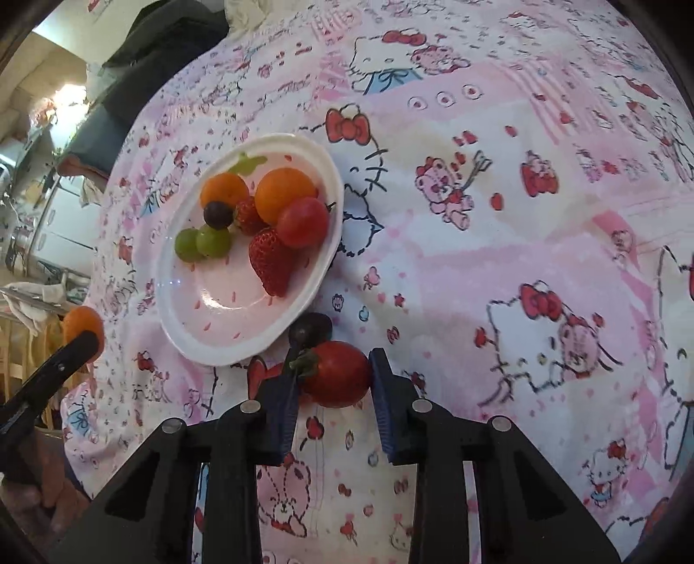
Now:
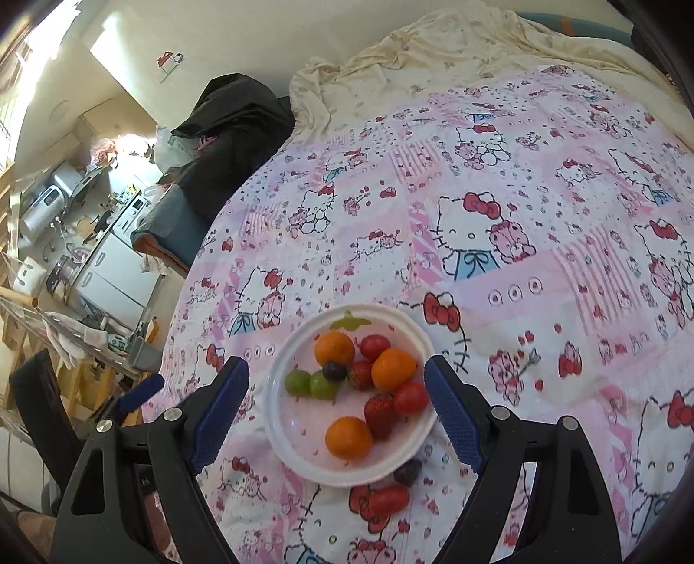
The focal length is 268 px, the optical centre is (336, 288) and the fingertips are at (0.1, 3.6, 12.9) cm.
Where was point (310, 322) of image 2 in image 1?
[204, 176]
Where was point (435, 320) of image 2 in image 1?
[340, 137]
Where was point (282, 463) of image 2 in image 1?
[178, 350]
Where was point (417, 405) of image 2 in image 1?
[312, 232]
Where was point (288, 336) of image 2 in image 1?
[182, 197]
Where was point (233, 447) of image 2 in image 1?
[135, 341]
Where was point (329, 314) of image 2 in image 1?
[223, 161]
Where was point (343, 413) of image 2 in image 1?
[236, 270]
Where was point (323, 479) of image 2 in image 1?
[213, 359]
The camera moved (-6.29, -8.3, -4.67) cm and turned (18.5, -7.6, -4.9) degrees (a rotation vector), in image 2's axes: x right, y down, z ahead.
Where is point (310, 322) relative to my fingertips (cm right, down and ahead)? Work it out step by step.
Same point in image 1: (204, 176)
Lens distortion: too large to triangulate
Depth by eye ≈ 32.0 cm
Right of the camera ≈ -3.0 cm
Down from the camera ≈ 4.2 cm
From the fingertips = (right, down, depth) - fingertips = (-3.0, 4.2, 32.0) - (0.1, 3.6, 12.9) = (-3.1, 0.6, 19.1) cm
Would closing now pinch that exact spot? no
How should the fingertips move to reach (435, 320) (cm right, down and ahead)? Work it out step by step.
Same point in image 1: (340, 137)
Lens distortion: too large to triangulate
Depth by eye ≈ 25.5 cm
Right of the camera ≈ 10.0 cm
Down from the camera ≈ 3.3 cm
From the fingertips = (right, down, depth) - fingertips = (10.0, 3.3, 25.5) - (0.1, 3.6, 12.9) = (9.9, -0.3, 12.6) cm
Would closing now pinch that exact spot? no
